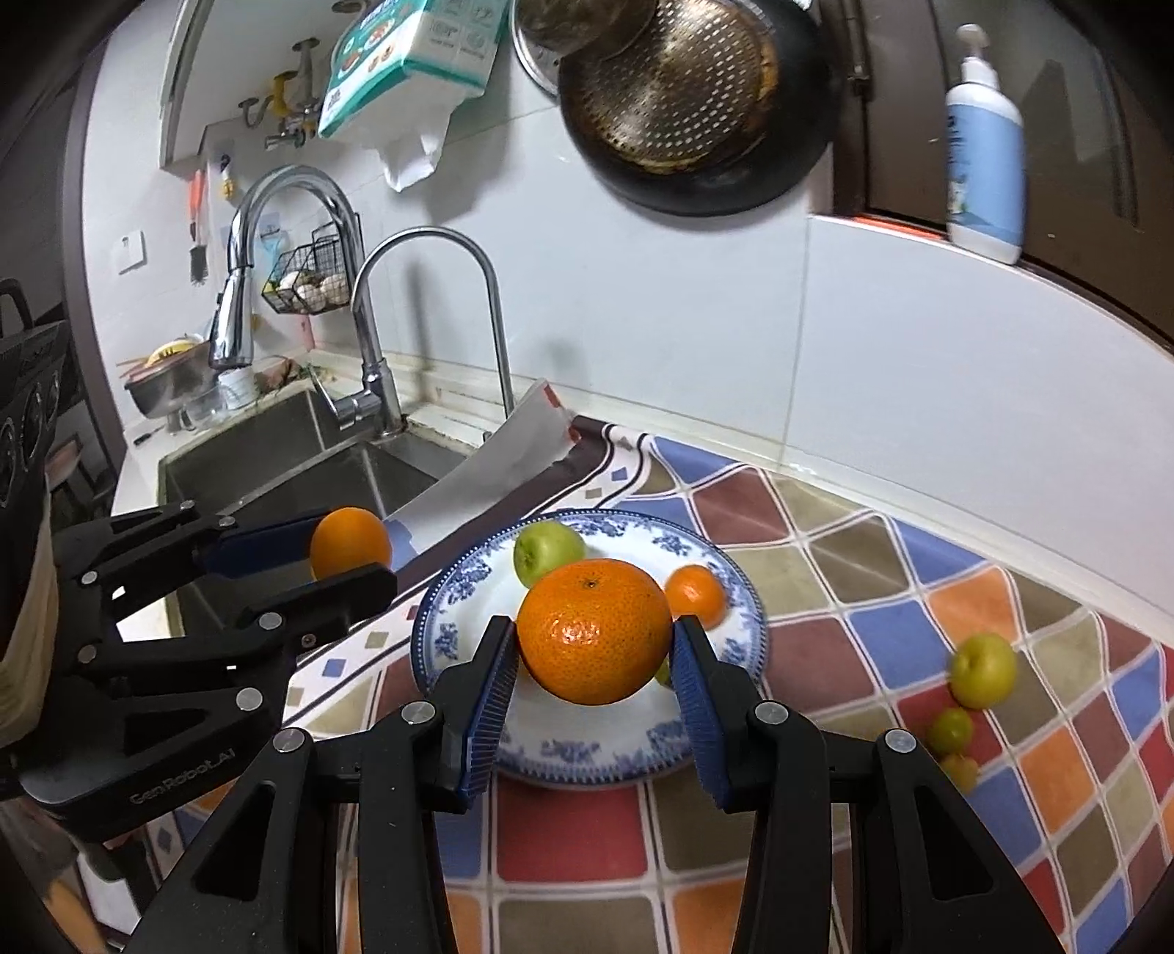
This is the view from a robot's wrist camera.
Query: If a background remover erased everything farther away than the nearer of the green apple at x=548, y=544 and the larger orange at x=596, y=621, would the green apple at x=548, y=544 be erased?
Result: Yes.
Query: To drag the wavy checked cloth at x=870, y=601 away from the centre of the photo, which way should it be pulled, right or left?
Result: Right.
